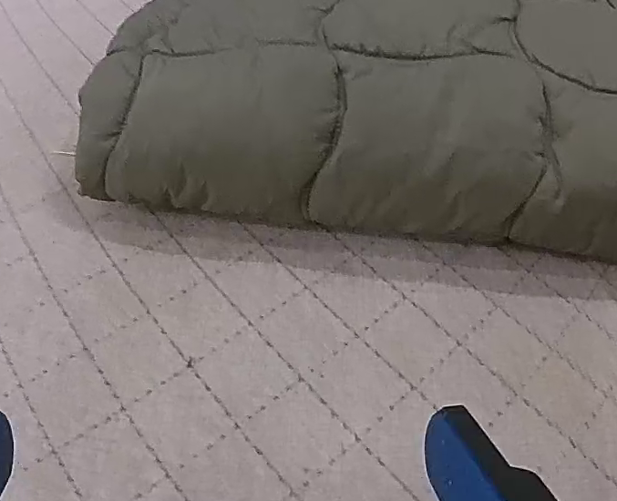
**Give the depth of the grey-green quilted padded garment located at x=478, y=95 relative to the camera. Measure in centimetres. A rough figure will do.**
24cm

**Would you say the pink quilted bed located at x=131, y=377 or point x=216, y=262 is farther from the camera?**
point x=216, y=262

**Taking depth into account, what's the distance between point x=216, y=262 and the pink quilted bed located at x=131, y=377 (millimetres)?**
74mm

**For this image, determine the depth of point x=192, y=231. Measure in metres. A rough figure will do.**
0.28m

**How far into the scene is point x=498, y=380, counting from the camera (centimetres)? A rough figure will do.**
23cm

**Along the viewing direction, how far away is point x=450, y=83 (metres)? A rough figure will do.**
0.24m

